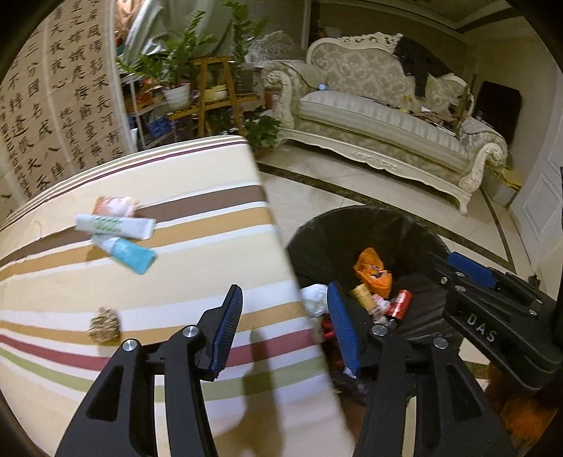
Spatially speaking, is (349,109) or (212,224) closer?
(212,224)

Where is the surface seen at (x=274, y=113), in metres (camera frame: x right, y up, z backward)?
(-0.069, 0.918, -1.425)

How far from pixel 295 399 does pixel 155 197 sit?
0.238 meters

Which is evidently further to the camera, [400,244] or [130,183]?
[400,244]

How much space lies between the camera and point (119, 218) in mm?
166

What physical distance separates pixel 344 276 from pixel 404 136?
1251 millimetres

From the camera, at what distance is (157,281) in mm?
146

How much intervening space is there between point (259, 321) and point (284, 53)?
12.088 feet

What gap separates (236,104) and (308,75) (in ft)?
2.252

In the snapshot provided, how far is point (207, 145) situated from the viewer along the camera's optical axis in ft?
0.999

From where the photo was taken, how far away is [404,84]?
1.285m

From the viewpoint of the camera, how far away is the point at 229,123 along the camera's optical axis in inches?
47.22

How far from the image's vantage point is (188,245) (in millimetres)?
171

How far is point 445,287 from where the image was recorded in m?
0.111

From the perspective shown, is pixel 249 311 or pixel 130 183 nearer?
pixel 249 311

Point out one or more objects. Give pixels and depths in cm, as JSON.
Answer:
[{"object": "orange-pink wrapper", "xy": [114, 206], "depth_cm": 17.4}, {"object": "striped worktop", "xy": [148, 281], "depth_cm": 14.5}, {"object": "teal-and-white tube", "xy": [128, 253], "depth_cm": 15.4}]

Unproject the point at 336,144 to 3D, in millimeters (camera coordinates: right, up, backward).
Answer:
(369, 654, -1400)

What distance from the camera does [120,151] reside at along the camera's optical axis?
0.765 meters
